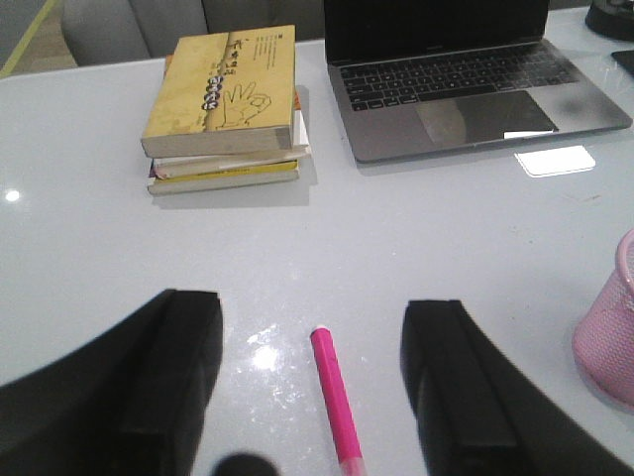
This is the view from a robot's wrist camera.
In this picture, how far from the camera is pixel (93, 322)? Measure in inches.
15.6 inches from the camera.
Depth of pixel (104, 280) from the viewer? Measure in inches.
The camera is 16.8 inches from pixel (104, 280).
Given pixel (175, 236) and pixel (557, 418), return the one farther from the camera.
pixel (175, 236)
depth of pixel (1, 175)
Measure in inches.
About 21.3 inches.
